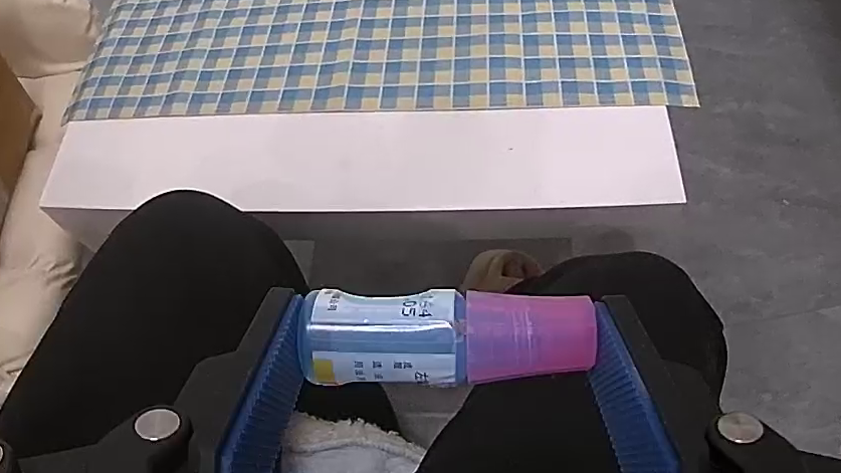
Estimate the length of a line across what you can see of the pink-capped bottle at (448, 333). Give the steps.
True size ~ 1.9 cm
Edges: (448, 288), (448, 387)
Size in the image = 387 - 288 = 99 px
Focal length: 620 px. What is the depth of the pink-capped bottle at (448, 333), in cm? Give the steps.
Distance from the camera = focal length * true size / size in the image = 620 * 1.9 / 99 = 11.9 cm
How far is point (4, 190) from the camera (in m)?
0.521
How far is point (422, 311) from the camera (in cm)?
11.3
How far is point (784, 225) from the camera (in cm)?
88.1
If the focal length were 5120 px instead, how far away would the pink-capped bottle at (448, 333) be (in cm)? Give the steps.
Distance from the camera = focal length * true size / size in the image = 5120 * 1.9 / 99 = 98.3 cm
